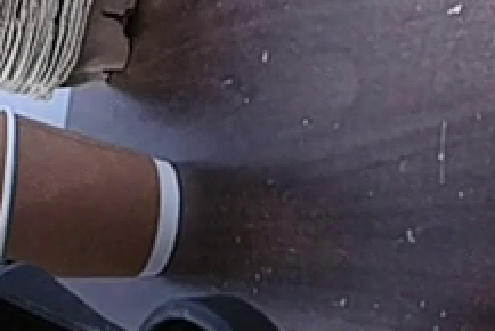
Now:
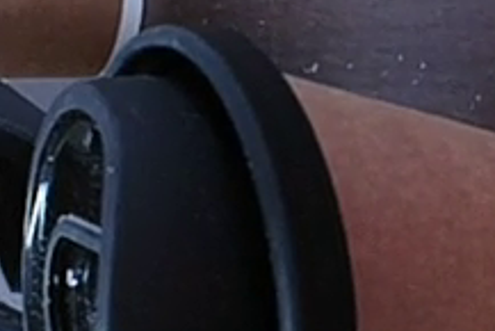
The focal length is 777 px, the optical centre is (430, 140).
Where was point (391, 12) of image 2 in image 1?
[413, 258]
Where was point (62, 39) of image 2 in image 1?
[101, 245]
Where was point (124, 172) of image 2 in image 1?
moved
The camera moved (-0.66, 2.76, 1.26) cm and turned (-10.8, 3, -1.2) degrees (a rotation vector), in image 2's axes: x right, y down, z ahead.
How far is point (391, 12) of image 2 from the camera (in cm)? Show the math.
Match in image 1: (413, 258)
Lens distortion: small
Corrected for the turn = (413, 258) rotated by (10.8, -3, 1.2) degrees = (372, 110)
Disparity in y = 110 - 12 = 98 px
Pixels from centre = 110 - 140 = -30 px
Depth = (focal length * move down - pixels from centre * move ahead) / disparity = (777 * 2.76 - (-30) * 1.26) / 98 = (2144.52 - (-37.8)) / 98 = 2182.32 / 98 = 22.3 cm
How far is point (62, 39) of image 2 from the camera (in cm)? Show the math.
Match in image 1: (101, 245)
Lens distortion: too large to triangulate
Depth by eye ~ 32.7 cm
